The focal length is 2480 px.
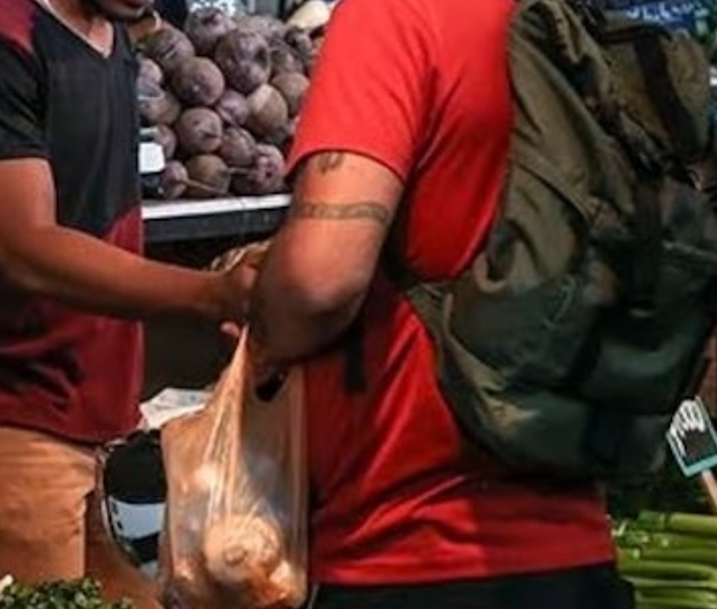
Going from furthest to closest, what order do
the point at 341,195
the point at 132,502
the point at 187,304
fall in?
1. the point at 132,502
2. the point at 187,304
3. the point at 341,195

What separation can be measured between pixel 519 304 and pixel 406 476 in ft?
0.87

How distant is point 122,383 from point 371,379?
1.21 meters

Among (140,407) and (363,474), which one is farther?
(140,407)

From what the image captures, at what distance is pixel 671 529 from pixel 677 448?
33cm

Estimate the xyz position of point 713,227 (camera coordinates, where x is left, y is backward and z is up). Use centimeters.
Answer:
(-42, -294, 9)

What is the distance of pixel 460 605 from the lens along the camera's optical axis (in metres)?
2.92

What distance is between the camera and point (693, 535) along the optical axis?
4982 mm

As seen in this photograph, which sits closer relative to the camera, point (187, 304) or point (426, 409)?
point (426, 409)

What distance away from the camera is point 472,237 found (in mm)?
2906

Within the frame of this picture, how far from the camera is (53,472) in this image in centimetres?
399

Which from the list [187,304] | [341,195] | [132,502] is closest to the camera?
[341,195]

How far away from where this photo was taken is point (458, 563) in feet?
9.58

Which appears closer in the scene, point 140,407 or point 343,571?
point 343,571

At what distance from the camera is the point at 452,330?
2.85 meters

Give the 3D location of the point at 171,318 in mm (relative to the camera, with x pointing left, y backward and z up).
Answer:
(268, -3561, -20)

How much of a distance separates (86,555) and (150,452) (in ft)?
0.68

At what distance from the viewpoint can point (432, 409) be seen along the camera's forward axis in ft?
9.57

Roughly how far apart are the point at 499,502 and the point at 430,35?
56 centimetres

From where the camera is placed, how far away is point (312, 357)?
294 cm

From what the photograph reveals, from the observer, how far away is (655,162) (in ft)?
9.49

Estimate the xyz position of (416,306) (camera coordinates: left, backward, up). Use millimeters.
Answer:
(-67, -2896, -2)

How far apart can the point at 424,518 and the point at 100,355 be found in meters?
1.20
